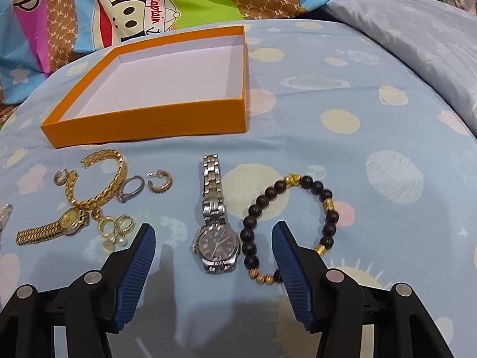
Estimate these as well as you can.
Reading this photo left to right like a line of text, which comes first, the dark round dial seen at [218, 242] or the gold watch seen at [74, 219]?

the gold watch

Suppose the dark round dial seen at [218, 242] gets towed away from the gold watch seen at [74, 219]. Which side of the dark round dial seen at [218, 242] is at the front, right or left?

right

